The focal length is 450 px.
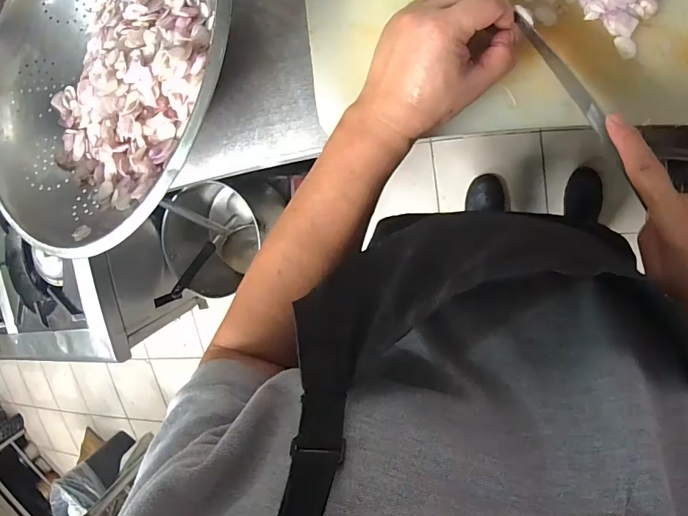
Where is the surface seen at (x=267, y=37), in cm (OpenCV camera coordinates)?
(-8.3, -22.0, 41.3)

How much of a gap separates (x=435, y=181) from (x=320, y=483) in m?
1.164

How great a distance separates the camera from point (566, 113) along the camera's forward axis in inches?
12.65

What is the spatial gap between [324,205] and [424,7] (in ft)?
0.526

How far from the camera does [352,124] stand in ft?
1.074

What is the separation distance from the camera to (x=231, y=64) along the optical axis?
1.456ft

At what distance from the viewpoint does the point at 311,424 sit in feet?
0.602

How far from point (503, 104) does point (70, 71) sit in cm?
50.1

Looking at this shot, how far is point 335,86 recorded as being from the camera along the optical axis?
0.372 meters

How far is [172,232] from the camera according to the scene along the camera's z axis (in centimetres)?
90.6

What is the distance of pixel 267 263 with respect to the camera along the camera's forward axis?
1.101 ft

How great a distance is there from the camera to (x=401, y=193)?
1218 millimetres

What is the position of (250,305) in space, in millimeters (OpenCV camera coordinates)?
(-70, 34, 328)

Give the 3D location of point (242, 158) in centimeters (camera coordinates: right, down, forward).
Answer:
(-10.5, -10.2, 44.9)

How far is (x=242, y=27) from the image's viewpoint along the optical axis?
1.407 feet

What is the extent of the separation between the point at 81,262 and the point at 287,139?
0.516 m
